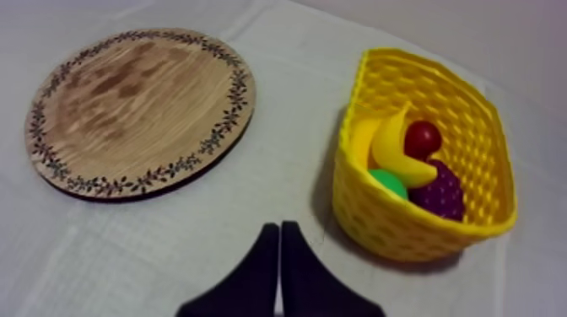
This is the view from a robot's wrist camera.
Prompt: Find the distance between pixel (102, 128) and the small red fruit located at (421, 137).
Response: 37.1 cm

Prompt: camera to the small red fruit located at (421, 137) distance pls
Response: 36.3 cm

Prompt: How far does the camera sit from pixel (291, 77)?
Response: 43.8 cm

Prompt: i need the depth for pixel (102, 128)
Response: 33.1 cm

